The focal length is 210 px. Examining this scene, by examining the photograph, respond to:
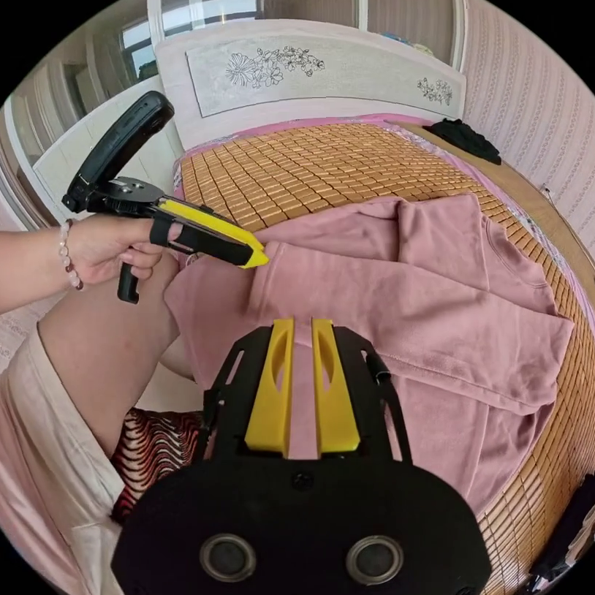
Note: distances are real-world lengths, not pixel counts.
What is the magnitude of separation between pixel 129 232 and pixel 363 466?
0.220 m

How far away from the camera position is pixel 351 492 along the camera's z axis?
3.5cm

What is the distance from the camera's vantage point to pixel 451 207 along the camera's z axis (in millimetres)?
352

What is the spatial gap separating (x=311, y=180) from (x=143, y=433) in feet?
1.890

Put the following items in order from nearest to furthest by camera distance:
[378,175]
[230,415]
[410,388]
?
1. [230,415]
2. [410,388]
3. [378,175]

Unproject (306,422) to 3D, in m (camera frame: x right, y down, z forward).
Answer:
(0.009, 0.126, 0.183)

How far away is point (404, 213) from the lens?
1.062 ft

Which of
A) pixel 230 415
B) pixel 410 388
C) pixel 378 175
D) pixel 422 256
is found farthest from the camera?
pixel 378 175

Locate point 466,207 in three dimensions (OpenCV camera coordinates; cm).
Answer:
(37.4, -21.5, 34.5)

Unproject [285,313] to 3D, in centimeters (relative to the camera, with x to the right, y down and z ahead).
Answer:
(-1.5, 2.0, 25.0)

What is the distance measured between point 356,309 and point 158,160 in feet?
4.005

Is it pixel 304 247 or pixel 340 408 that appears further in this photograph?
pixel 304 247

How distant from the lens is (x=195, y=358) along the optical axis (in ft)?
0.784

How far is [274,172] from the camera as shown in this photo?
467 millimetres

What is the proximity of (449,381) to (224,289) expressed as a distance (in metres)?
0.317

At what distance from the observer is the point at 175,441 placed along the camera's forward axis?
0.814 ft

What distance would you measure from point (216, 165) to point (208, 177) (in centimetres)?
8.6

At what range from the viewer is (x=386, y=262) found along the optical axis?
0.286 metres

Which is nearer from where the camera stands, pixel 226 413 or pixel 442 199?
pixel 226 413

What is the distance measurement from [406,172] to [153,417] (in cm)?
80.8

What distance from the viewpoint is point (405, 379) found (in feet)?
0.649

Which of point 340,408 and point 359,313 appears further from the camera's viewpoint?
point 359,313

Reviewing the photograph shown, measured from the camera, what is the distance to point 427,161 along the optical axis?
55.2 cm
